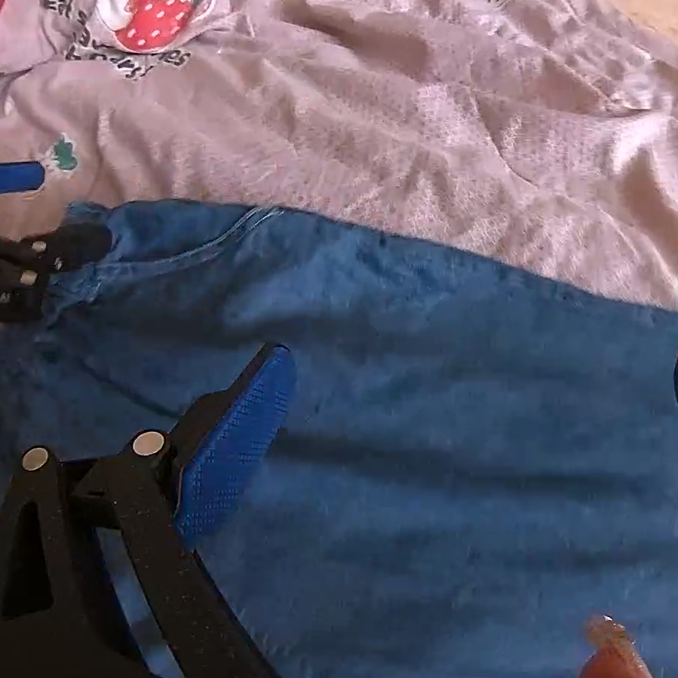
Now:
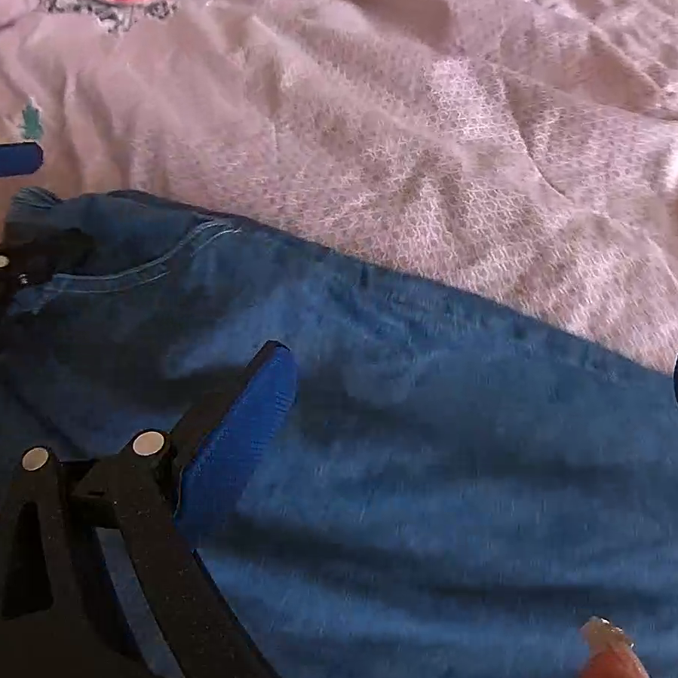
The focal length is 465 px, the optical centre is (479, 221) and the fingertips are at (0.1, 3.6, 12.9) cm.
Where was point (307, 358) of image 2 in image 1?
[340, 305]
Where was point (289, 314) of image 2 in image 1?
[325, 273]
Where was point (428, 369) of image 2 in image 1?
[434, 310]
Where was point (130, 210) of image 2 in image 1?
[175, 209]
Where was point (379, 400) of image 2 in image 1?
[398, 332]
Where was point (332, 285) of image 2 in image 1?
[360, 247]
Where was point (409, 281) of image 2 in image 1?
[417, 242]
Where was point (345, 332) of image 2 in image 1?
[369, 283]
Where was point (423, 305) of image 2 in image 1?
[428, 257]
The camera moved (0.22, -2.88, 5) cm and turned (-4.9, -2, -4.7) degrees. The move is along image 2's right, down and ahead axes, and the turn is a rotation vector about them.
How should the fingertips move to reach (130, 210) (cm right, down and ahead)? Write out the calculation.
Match in image 1: (175, 209)
Lens distortion: too large to triangulate
Depth by eye ≈ 13.9 cm
Right of the camera ≈ -13.1 cm
Down from the camera ≈ -0.4 cm
From the fingertips = (right, down, depth) - fingertips = (-13.1, -0.4, 13.9) - (0.1, 3.6, 12.9) = (-13.2, -4.0, 1.0) cm
If I closed now, would that point be between the fingertips? no
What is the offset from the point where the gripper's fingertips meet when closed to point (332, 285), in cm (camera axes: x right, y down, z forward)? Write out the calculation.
Match in image 1: (360, 247)
Lens distortion: small
Corrected for the turn = (360, 247) rotated by (4.9, 2, 4.7) degrees = (377, 198)
Shift in y = 198 - 285 = -87 px
Pixels from centre = 198 - 221 = -23 px
Depth = (focal length × move down - pixels from centre × move ahead) / shift = (465 × (-2.88) - (-23) × 5) / (-87) = (-1339.2 - (-115)) / (-87) = -1224.2 / (-87) = 14.1 cm
Right of the camera ≈ -4.6 cm
Down from the camera ≈ 2.0 cm
From the fingertips = (right, down, depth) - fingertips = (-4.6, 2.0, 14.1) - (0.1, 3.6, 12.9) = (-4.7, -1.6, 1.2) cm
If I closed now, would that point be between the fingertips? maybe
